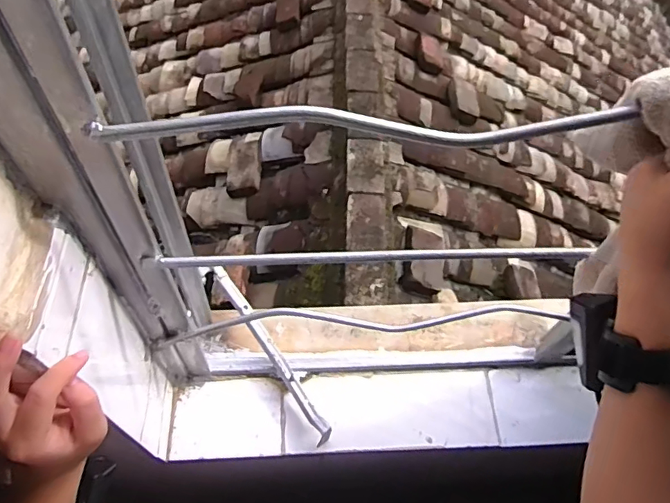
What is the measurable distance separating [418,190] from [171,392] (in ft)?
4.772

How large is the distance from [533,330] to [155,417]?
0.539 m

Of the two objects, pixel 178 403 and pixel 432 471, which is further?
pixel 432 471

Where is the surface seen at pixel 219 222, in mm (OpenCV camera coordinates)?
(-475, -118, 2062)

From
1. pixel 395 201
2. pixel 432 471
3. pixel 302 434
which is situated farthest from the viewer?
pixel 395 201

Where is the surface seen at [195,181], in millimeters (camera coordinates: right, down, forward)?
(-630, -314, 2261)

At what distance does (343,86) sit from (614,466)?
76.01 inches

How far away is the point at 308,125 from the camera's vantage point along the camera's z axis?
208.4 cm

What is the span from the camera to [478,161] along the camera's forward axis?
91.57 inches

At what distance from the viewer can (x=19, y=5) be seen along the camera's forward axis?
0.233 metres

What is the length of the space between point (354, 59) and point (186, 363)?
5.772 ft

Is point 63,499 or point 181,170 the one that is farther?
point 181,170

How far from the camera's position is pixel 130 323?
19.12 inches

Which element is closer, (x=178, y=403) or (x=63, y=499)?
(x=63, y=499)

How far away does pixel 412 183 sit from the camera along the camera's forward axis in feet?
6.386

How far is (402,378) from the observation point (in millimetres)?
688

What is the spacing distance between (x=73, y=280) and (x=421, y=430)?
0.471 m

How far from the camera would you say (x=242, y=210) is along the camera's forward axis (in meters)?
2.025

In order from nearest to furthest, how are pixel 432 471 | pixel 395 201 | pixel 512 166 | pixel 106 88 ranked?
pixel 106 88
pixel 432 471
pixel 395 201
pixel 512 166

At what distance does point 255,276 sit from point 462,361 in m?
1.166

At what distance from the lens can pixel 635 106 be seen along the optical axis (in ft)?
0.983

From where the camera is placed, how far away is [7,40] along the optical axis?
243mm

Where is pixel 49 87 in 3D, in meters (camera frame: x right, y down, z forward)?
(-0.154, -0.088, 0.270)
